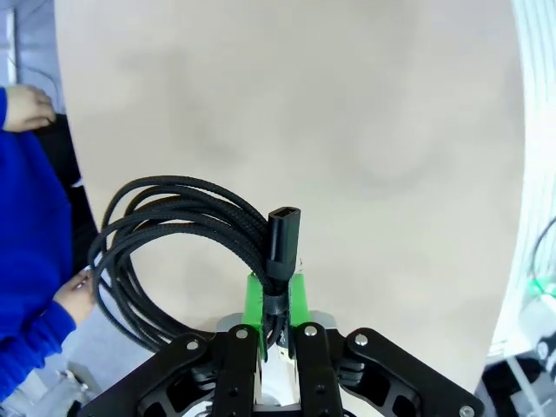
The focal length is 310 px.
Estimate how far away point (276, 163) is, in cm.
35.5
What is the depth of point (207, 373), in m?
0.095
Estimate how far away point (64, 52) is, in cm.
32.6
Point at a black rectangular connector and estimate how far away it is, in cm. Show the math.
Position in the image: (284, 219)
Opposite edges: (268, 242), (297, 245)
Size in pixels = √((297 - 268)² + (245 - 242)²) = 29 px
Actual size ≈ 1.2 cm
Depth = focal length × actual size / size in pixels = 310 × 1.2 / 29 = 12.8 cm
